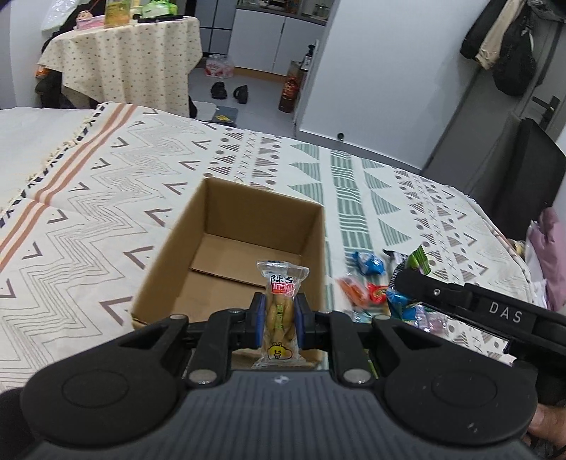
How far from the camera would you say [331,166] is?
59.5cm

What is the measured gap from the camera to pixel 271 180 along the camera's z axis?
50.6 cm

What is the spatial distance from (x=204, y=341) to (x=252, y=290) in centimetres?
25.0

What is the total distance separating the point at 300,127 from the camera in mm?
1542

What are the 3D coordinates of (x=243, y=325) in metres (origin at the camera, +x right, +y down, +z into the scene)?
(-0.015, 0.036, 0.100)

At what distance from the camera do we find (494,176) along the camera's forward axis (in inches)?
24.03

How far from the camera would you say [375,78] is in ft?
4.062

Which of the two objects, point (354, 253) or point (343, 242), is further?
point (343, 242)

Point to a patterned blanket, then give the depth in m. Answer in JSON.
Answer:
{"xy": [106, 183], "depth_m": 0.407}

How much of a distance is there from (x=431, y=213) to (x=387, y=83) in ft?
3.639

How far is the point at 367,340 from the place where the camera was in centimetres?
8.9

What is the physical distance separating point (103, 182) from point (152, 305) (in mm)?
336

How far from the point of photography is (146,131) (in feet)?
1.768

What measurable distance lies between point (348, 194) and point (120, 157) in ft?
1.607

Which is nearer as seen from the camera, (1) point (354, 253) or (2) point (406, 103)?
(1) point (354, 253)

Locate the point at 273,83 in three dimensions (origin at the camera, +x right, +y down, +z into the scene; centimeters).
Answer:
(-6.8, -147.2, 225.1)

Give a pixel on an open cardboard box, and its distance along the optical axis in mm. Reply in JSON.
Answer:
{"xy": [177, 243], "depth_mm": 256}

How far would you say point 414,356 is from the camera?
63 millimetres
